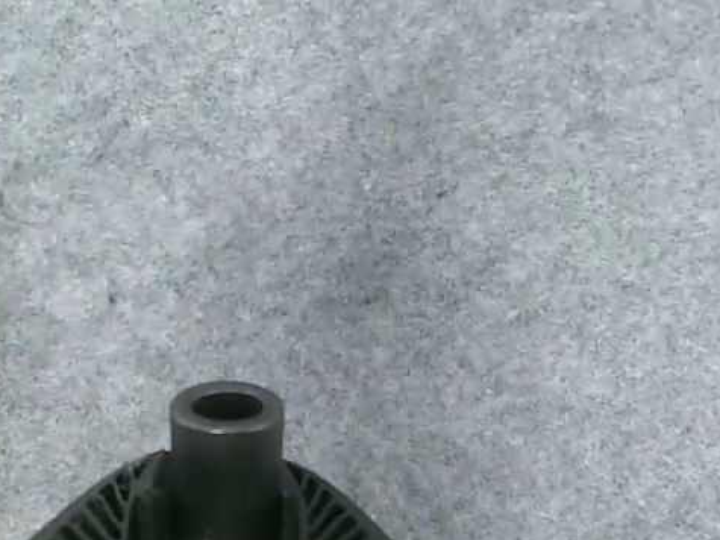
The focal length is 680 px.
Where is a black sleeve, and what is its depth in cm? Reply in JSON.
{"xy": [228, 492], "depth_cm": 11.4}
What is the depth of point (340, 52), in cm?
30.8
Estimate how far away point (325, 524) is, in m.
0.110
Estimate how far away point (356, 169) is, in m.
0.294
